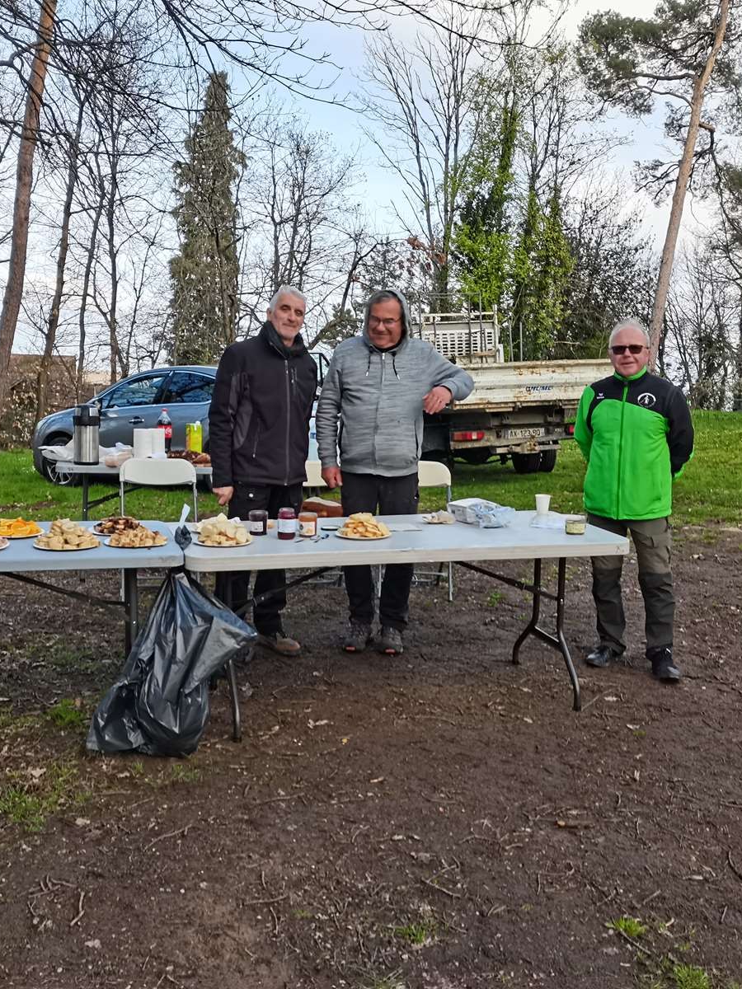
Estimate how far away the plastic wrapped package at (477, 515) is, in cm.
416.0
